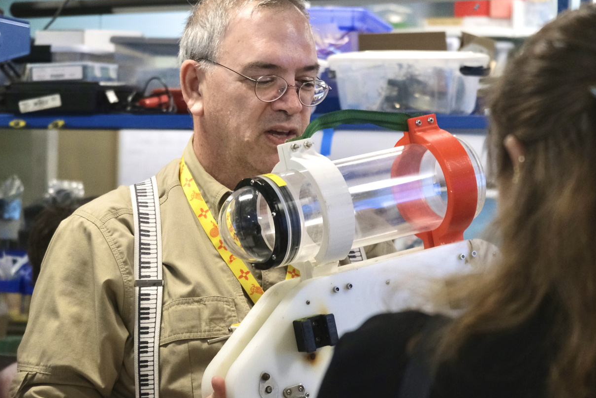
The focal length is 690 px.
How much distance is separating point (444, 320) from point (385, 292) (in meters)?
0.34

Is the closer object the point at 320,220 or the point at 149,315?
the point at 320,220

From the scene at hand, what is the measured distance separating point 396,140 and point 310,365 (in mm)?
1471

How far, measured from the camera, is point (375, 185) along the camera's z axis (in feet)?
3.94

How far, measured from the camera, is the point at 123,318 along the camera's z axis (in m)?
1.26

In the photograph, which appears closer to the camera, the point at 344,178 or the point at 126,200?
the point at 344,178

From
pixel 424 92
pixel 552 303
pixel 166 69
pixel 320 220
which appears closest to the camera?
pixel 552 303

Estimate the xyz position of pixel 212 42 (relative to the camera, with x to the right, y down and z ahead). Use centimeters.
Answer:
(-19, -34, 151)

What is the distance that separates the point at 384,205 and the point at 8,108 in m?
1.76

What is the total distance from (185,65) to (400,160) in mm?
599

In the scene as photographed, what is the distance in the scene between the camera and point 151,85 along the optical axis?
2.51 m

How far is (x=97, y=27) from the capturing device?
13.4 ft

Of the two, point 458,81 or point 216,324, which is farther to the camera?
point 458,81

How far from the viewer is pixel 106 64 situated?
2481 millimetres

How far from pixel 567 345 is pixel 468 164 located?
1.53 feet

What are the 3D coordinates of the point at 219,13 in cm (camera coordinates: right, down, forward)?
(-17, -41, 151)

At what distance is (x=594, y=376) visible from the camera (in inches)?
25.6

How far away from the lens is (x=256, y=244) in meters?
1.00

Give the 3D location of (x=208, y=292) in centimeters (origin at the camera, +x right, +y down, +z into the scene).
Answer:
(-17, 18, 128)

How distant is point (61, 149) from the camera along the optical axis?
3.50m

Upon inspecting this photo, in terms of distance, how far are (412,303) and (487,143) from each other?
0.21 meters

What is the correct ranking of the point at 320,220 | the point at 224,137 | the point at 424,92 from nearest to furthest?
1. the point at 320,220
2. the point at 224,137
3. the point at 424,92

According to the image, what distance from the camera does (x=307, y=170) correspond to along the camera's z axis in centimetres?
99
